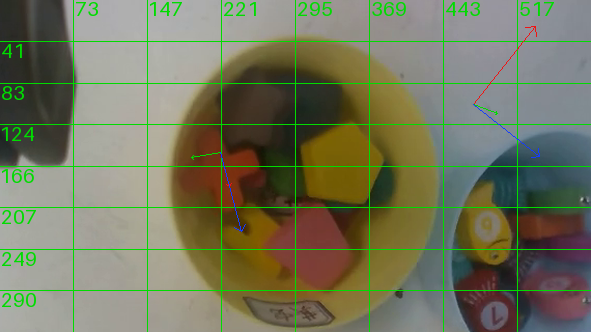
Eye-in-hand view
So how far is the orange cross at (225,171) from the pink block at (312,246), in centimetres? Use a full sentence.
The orange cross at (225,171) and the pink block at (312,246) sit about 5.3 centimeters from each other.
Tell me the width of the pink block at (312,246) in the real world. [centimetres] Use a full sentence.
Edge to edge, the pink block at (312,246) spans 3.7 centimeters.
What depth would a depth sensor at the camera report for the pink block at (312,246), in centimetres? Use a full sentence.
The camera is separated from the pink block at (312,246) by 28.6 centimeters.
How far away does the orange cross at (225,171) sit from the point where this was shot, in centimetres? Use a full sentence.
Seen from the camera, the orange cross at (225,171) lies at a depth of 27.0 centimeters.
